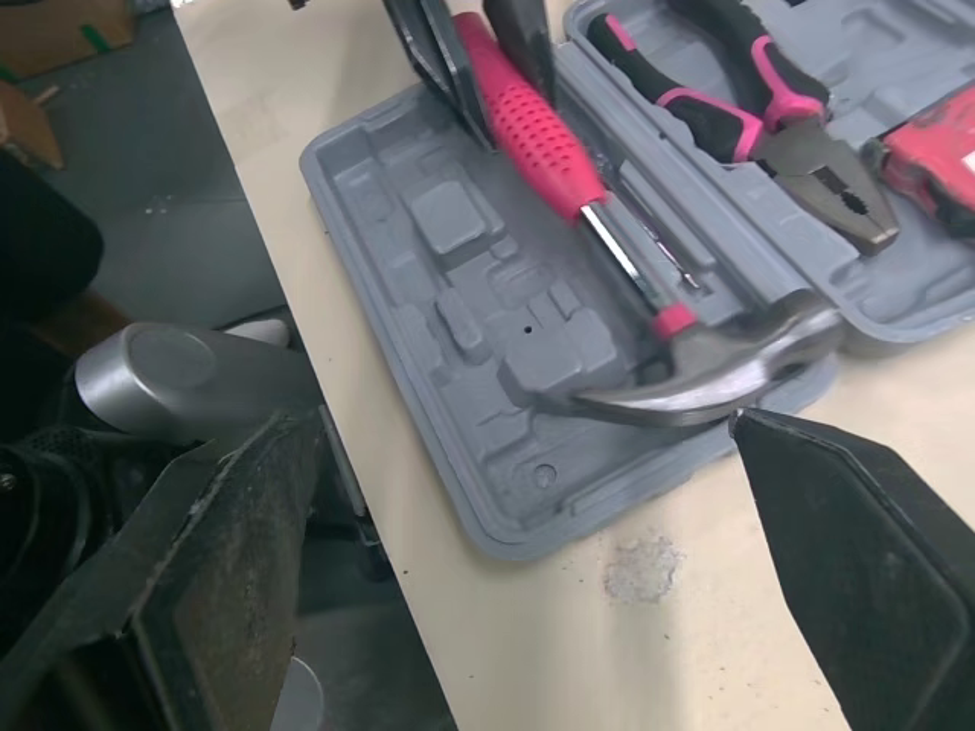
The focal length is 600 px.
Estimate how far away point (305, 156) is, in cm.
25.9
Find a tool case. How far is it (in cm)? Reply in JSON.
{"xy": [498, 316], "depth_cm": 21.7}
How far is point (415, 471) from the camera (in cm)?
20.9
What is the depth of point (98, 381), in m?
0.326
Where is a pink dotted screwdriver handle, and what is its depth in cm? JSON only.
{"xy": [543, 148], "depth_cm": 20.5}
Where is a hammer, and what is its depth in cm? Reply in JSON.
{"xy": [722, 372], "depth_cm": 17.0}
